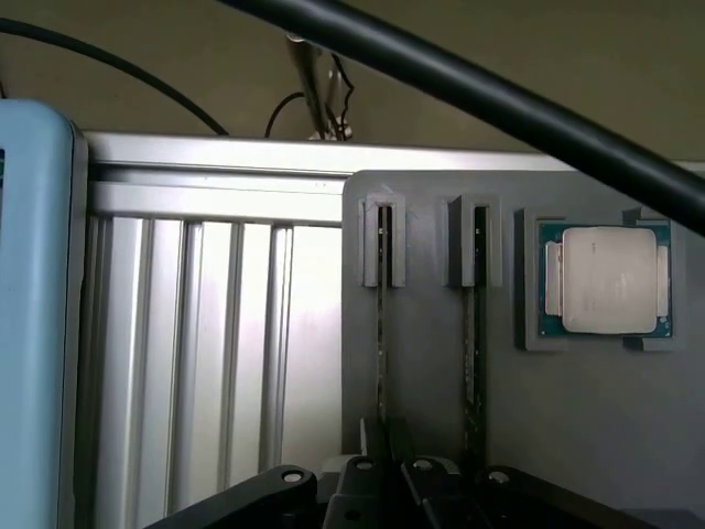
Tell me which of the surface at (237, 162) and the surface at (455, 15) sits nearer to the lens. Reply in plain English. Going with the surface at (237, 162).
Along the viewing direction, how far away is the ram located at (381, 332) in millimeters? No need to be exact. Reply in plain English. 176 millimetres or so.
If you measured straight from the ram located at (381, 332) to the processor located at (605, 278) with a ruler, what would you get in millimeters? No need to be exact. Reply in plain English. Straight line: 91 millimetres.
